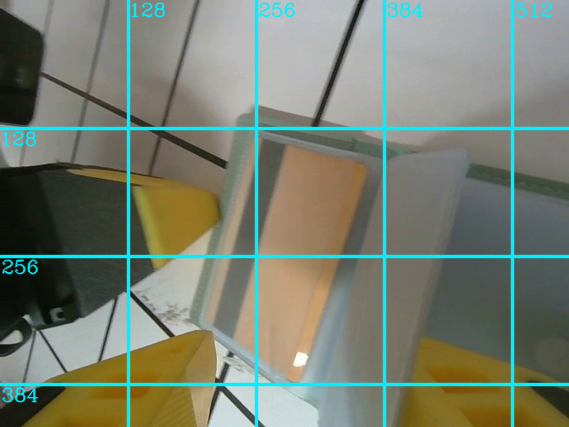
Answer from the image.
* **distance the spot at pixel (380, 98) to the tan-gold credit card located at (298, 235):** 5.9 centimetres.
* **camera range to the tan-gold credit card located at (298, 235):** 13.5 centimetres.
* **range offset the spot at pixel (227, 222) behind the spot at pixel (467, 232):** 5.1 centimetres.
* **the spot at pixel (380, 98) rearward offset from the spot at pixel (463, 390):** 5.7 centimetres.
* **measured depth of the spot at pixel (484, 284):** 10.8 centimetres.
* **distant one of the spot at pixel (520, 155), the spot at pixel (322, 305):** The spot at pixel (322, 305).
